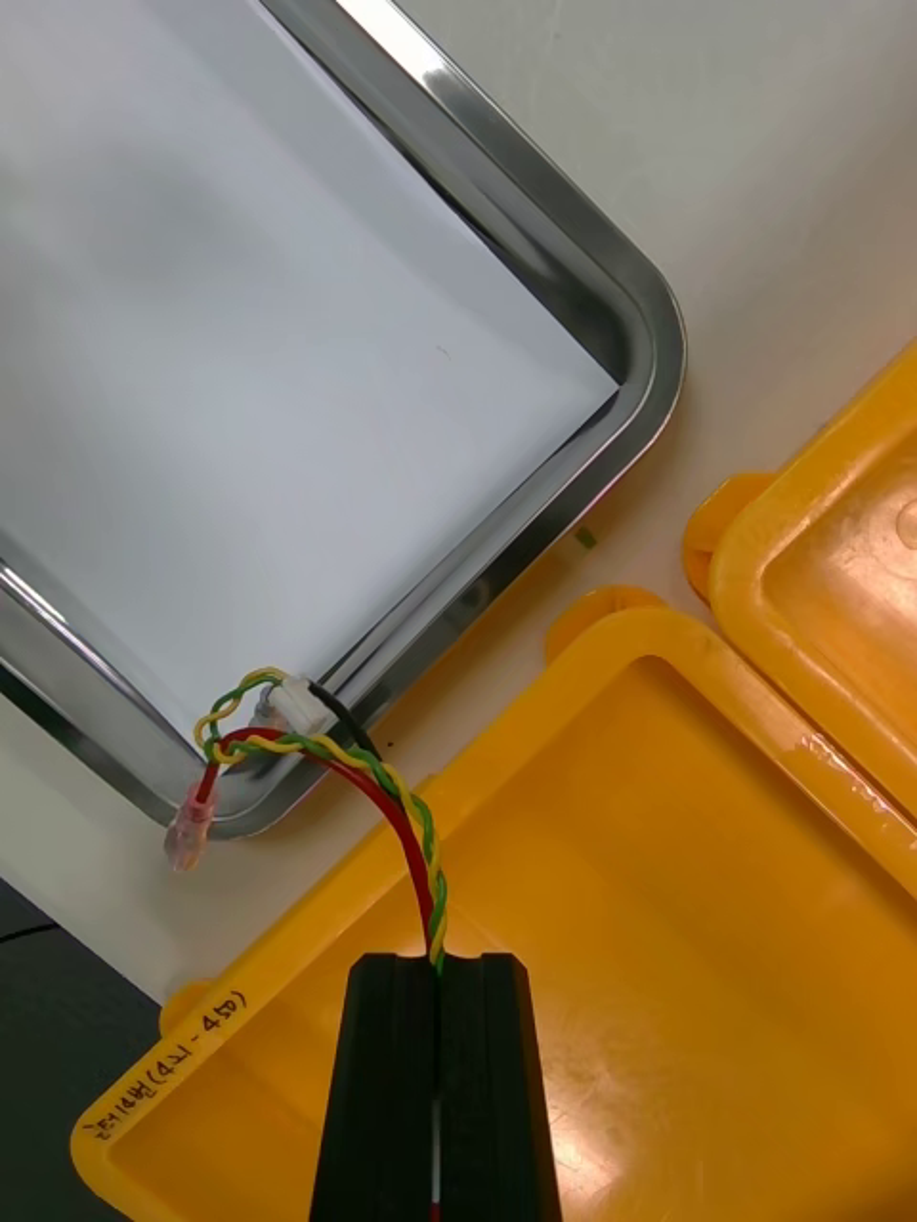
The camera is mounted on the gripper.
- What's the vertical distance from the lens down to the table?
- The camera is at 27.8 centimeters.
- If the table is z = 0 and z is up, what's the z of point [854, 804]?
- Its height is 6.7 centimeters.
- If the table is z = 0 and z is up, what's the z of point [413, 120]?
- It's 1.6 centimeters up.
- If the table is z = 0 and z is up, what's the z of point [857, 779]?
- It's 6.6 centimeters up.
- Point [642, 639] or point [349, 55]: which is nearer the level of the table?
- Point [349, 55] is lower.
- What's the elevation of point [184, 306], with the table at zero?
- Its height is 0.0 centimeters.
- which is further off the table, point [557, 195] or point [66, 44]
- It's point [557, 195].
